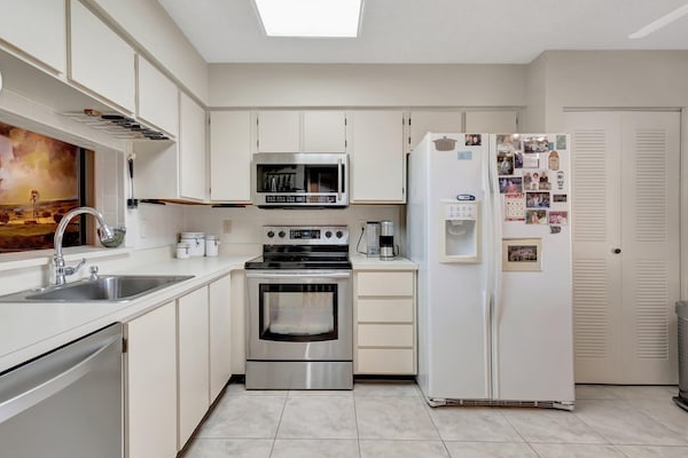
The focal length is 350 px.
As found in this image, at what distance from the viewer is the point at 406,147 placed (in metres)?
2.84

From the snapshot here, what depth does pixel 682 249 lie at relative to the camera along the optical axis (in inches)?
101

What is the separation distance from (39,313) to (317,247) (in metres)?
2.08

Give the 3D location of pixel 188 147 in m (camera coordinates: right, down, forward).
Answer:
(-1.09, -0.57, 2.47)

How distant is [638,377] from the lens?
256 centimetres

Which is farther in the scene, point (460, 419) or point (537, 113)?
point (537, 113)

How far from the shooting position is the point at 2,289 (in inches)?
54.3

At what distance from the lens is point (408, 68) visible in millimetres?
2812

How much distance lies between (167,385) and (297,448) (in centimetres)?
76

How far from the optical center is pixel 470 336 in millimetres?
2199

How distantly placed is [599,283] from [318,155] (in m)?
2.24

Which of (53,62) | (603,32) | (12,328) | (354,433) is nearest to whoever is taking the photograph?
(12,328)

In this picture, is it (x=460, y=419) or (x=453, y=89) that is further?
(x=453, y=89)

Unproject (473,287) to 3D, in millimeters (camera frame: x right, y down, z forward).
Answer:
(796, 365, 2195)

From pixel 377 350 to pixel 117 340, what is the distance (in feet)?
5.75

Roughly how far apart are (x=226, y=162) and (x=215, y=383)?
1631 mm

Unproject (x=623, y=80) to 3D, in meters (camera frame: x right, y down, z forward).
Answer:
(2.00, -1.06, 2.58)

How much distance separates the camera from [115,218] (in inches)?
87.0

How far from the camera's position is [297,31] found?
2.26 metres

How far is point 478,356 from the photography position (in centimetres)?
220

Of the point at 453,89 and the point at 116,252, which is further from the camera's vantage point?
the point at 453,89

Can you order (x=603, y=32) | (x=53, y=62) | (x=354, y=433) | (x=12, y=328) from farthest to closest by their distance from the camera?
(x=603, y=32) > (x=354, y=433) > (x=53, y=62) > (x=12, y=328)

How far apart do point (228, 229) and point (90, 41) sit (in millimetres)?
1839
